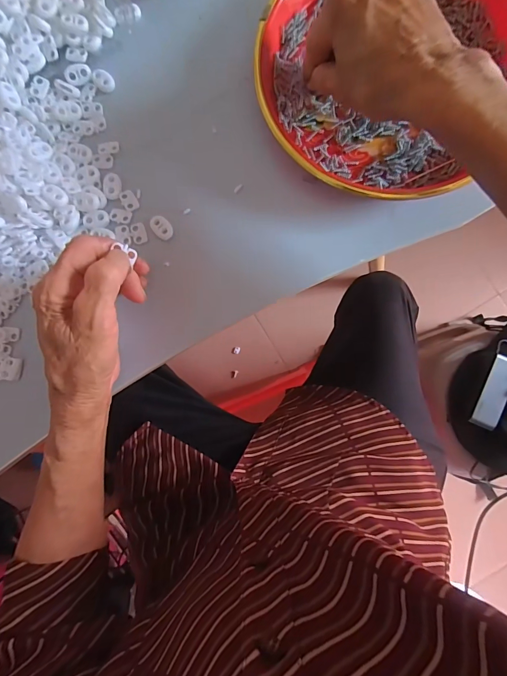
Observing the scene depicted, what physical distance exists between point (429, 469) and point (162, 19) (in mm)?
541

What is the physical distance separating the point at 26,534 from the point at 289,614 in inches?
7.94

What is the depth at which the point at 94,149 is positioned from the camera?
1.017ft

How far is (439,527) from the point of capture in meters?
0.41

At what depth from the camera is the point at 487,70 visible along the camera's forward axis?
199 mm

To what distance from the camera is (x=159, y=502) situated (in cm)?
42.8

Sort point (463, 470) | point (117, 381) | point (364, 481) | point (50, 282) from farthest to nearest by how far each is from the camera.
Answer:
point (463, 470) > point (364, 481) > point (117, 381) > point (50, 282)

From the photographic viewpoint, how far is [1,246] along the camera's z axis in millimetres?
297

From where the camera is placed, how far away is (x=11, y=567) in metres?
0.27

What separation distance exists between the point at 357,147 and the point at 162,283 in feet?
0.65

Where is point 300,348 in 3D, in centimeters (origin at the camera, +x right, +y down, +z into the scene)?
(12.9, 3.0, 98.2)

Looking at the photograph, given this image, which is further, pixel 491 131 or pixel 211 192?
pixel 211 192

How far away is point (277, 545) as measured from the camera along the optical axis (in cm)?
27.8

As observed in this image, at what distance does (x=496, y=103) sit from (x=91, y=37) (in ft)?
1.04

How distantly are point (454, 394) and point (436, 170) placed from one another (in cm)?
51.3

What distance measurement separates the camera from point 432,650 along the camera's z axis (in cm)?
18.1

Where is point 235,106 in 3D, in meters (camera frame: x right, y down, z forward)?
(-0.015, -0.198, 0.305)

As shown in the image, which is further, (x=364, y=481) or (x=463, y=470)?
(x=463, y=470)

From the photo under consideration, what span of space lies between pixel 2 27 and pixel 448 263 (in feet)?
3.33

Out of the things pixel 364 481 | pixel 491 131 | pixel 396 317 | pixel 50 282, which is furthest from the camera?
pixel 396 317

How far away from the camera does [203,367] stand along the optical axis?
3.332 ft

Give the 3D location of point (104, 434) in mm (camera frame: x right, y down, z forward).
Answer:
(-119, 77, 285)

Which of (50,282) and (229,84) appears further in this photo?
(229,84)
